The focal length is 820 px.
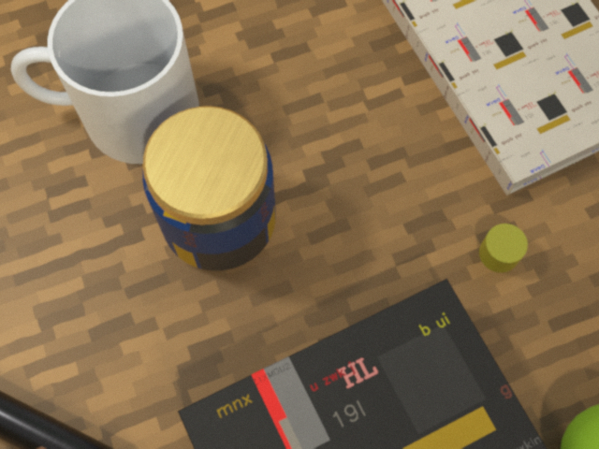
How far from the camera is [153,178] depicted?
507mm

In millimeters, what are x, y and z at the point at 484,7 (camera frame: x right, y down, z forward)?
(146, -171, 648)

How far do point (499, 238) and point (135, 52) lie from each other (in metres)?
0.31

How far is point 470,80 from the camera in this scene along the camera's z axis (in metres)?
0.62

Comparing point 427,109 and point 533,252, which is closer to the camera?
point 533,252

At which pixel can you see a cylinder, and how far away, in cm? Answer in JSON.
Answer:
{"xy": [503, 248], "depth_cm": 57.5}

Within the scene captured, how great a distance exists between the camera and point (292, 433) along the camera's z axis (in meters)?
0.50

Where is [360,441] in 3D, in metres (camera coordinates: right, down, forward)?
(0.037, 0.133, 0.500)

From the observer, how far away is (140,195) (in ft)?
2.01

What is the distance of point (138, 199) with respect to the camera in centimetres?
61.2

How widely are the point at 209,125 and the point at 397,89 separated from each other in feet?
0.62

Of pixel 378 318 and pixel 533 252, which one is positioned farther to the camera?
pixel 533 252

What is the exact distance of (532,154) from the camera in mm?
602

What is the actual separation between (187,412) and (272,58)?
0.966 feet

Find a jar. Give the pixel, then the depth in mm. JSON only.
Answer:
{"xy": [211, 187], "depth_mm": 505}

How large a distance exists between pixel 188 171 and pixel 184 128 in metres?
0.03

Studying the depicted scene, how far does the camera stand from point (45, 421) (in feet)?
1.74

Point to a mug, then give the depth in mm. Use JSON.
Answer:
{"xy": [115, 63], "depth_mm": 639}

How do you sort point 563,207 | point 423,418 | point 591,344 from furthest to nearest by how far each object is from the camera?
point 563,207
point 591,344
point 423,418

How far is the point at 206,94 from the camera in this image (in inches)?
25.38
